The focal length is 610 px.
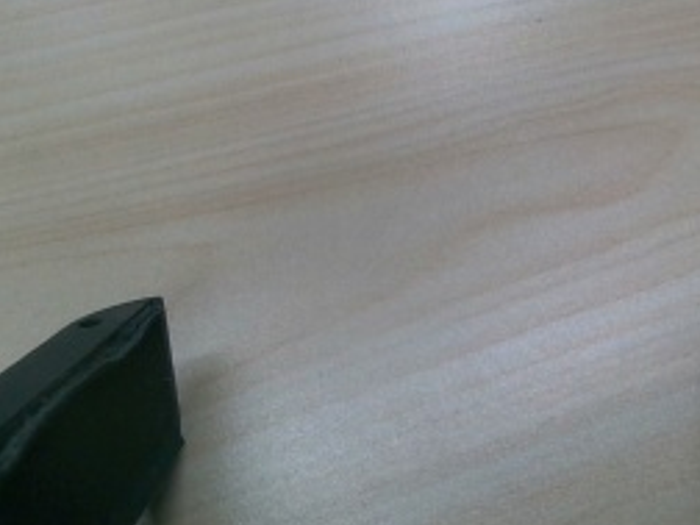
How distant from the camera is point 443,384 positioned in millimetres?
102

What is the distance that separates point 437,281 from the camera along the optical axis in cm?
11.1

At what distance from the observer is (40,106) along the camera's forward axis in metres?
0.139

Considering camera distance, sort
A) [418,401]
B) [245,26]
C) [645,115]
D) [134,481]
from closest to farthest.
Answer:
[134,481] < [418,401] < [645,115] < [245,26]

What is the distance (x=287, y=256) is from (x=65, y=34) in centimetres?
8.2

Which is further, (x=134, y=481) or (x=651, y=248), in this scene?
(x=651, y=248)

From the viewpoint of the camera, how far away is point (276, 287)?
11.3cm

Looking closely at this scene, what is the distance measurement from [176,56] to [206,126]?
0.022 metres

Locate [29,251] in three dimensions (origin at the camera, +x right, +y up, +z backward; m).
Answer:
(-0.061, 0.002, -0.122)

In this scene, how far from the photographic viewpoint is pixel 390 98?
5.23 inches

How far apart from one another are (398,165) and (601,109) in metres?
0.046

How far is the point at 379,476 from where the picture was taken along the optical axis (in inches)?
3.75

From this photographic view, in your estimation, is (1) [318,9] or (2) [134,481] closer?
(2) [134,481]

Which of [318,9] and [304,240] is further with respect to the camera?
[318,9]

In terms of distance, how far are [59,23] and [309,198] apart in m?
0.080

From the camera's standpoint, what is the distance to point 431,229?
0.382 ft

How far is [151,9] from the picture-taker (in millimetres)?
151

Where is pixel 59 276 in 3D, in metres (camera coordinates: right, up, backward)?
(-0.054, -0.003, -0.119)

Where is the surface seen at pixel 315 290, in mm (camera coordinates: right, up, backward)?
(-6, -5, -112)

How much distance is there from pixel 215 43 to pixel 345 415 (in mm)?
93

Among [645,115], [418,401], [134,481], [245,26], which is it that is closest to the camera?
[134,481]

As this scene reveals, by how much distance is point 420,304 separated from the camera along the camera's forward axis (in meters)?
0.109

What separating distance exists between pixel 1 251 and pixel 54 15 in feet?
0.211
